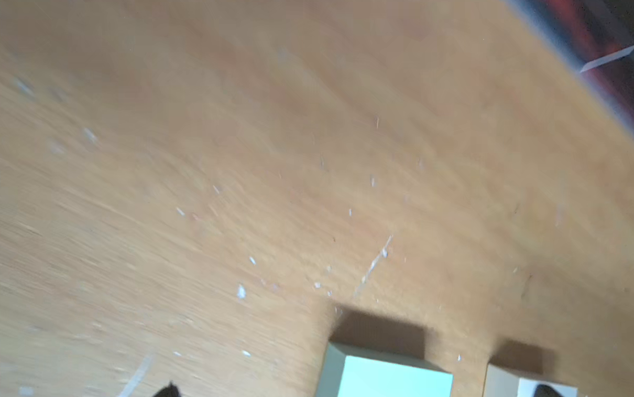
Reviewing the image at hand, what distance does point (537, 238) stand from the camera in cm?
35.5

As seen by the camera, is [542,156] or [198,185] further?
[542,156]

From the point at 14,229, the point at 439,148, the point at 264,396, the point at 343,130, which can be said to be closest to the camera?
the point at 14,229

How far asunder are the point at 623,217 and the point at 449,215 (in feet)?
0.924

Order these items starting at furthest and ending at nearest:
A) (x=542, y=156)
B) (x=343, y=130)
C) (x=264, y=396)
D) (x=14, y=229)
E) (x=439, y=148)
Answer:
(x=542, y=156) → (x=439, y=148) → (x=343, y=130) → (x=264, y=396) → (x=14, y=229)

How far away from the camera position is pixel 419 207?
304mm

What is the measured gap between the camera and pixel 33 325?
0.207 m

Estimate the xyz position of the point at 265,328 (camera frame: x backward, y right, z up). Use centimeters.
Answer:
(-25.1, -3.5, -8.5)

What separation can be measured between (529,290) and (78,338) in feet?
1.243

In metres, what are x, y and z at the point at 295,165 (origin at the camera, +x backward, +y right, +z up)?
(-0.266, -0.015, 0.023)

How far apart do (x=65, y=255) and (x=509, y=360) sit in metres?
0.369

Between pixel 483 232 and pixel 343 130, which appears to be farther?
pixel 483 232

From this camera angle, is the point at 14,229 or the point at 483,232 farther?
the point at 483,232

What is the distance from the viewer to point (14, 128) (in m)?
0.210

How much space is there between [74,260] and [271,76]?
16.7 centimetres

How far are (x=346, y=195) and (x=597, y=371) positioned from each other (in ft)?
1.177

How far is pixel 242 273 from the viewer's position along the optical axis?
0.814 feet

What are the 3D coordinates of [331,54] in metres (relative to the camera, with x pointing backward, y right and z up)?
(-0.284, 0.013, 0.108)

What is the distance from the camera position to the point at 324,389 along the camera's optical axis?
0.250m

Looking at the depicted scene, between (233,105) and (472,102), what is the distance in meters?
0.229

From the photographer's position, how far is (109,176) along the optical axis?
0.735 feet

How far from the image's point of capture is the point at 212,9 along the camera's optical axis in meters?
0.254

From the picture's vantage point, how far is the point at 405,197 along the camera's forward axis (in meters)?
0.299
